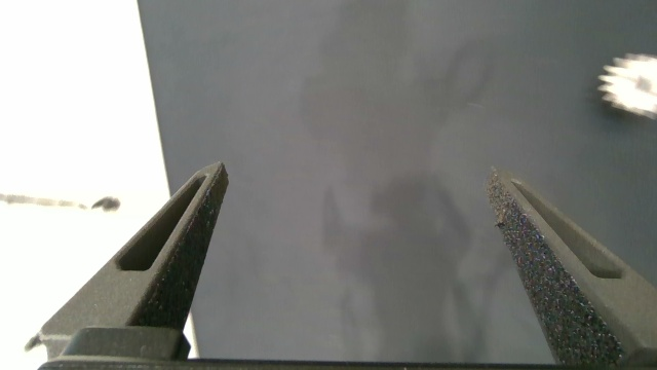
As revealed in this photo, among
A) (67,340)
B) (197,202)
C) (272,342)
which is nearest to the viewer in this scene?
(67,340)

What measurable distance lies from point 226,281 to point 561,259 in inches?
12.89

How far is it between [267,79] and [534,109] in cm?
24.6

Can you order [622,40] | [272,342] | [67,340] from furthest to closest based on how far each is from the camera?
[272,342] → [622,40] → [67,340]

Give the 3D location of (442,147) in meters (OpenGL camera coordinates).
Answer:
(0.103, 0.033, -0.300)

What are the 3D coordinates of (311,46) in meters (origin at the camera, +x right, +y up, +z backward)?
(-0.016, 0.134, -0.322)

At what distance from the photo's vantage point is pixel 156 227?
0.292 ft

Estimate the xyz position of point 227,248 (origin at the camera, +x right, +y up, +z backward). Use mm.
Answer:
(-106, -67, -350)

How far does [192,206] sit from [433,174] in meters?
0.25

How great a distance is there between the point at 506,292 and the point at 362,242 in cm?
13.4

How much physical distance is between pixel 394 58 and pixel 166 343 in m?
0.30

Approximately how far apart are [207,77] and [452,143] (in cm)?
25.2

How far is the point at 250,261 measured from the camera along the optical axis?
34.5 centimetres

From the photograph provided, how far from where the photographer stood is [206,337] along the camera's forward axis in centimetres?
35.9

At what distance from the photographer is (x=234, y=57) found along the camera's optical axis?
0.34 meters

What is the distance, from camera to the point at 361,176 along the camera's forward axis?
31.7cm

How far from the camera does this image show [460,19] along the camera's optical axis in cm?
29.3

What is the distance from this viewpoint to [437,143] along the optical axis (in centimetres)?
30.1

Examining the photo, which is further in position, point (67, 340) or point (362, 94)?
point (362, 94)

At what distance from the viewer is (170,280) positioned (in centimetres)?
7.9

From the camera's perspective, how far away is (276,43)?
32.9 centimetres

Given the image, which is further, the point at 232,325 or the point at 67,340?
the point at 232,325
